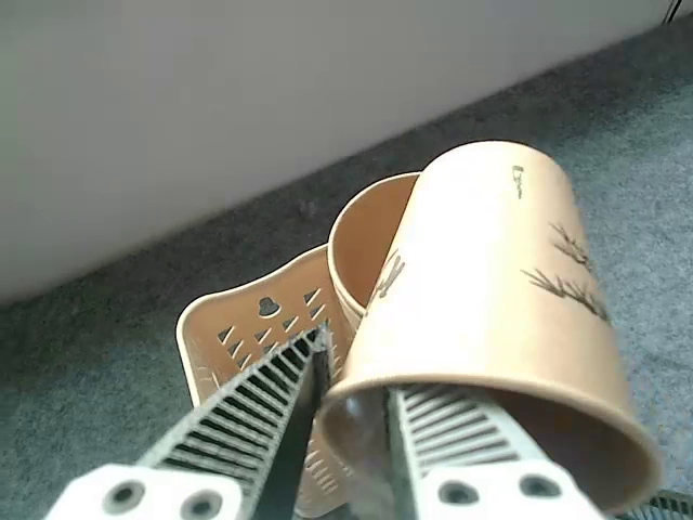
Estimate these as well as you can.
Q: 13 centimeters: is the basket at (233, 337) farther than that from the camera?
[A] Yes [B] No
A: [A]
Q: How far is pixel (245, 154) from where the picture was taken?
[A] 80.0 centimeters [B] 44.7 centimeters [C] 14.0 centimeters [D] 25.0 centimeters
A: [B]
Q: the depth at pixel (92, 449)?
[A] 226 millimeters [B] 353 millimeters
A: [B]
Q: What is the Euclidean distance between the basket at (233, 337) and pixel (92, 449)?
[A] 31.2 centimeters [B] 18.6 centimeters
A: [B]
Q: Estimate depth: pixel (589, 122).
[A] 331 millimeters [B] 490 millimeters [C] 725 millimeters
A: [B]
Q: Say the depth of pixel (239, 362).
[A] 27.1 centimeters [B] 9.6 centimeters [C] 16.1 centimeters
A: [A]
